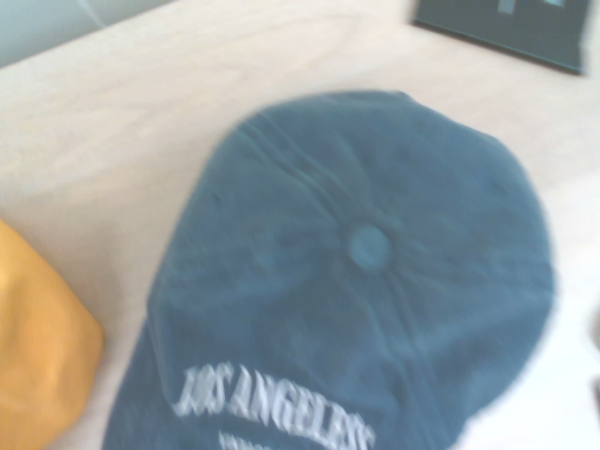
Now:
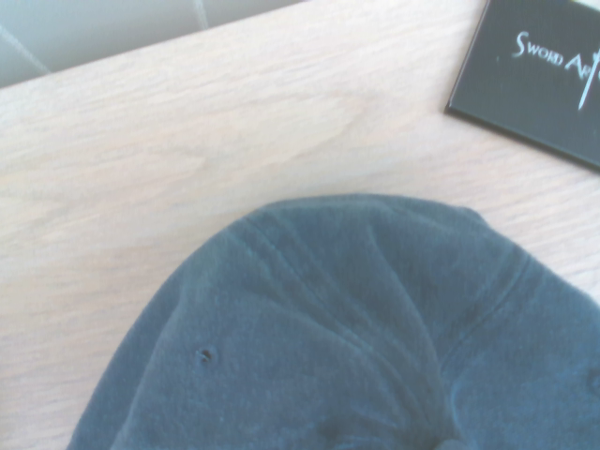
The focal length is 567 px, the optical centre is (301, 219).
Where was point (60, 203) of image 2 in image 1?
[146, 110]
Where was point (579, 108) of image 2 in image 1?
[504, 11]
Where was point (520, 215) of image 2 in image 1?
[468, 93]
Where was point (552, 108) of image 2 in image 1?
[486, 14]
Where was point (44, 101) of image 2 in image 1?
[127, 39]
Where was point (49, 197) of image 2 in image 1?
[138, 106]
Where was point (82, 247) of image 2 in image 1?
[164, 139]
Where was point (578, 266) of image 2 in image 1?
[510, 126]
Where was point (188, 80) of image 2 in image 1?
[227, 15]
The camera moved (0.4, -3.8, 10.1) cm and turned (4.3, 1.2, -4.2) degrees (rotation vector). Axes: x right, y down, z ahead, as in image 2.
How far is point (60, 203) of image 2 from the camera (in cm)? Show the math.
Match in image 1: (146, 110)
Lens distortion: small
With the camera's turn undone = (146, 110) rotated by (-4.3, -1.2, 4.2) degrees = (142, 142)
Disparity in x = 142 - 60 = 82 px
Pixels from centre = 142 - 301 = -159 px
Depth = (focal length × move right - pixels from centre × move ahead) / disparity = (567 × 0.4 - (-159) × 10.1) / 82 = (226.8 - (-1605.9)) / 82 = 1832.7 / 82 = 22.4 cm
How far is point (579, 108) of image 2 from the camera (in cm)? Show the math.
Match in image 1: (504, 11)
Lens distortion: small
With the camera's turn undone = (504, 11) rotated by (-4.3, -1.2, 4.2) degrees = (499, 74)
Disparity in x = 499 - 579 = -80 px
Pixels from centre = 499 - 301 = 198 px
Depth = (focal length × move right - pixels from centre × move ahead) / disparity = (567 × 0.4 - 198 × 10.1) / (-80) = (226.8 - 1999.8) / (-80) = -1773 / (-80) = 22.2 cm
